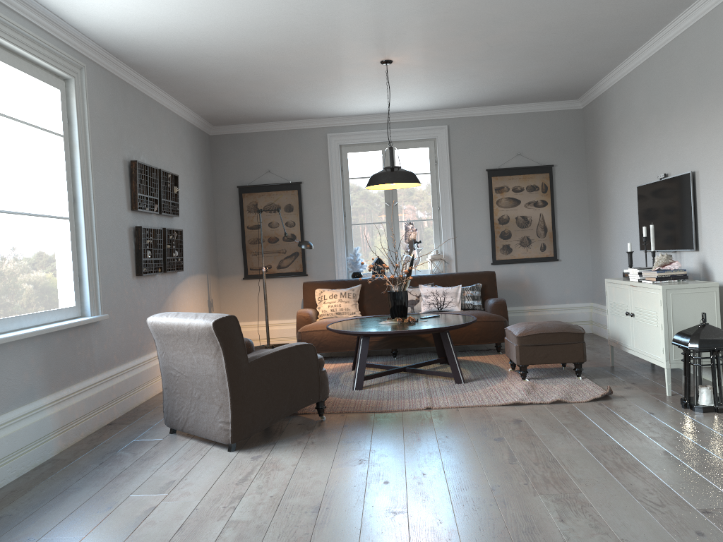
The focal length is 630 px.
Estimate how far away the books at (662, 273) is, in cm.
461.0
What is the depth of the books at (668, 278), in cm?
461.7
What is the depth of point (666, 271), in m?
4.61
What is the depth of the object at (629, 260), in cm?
506.6
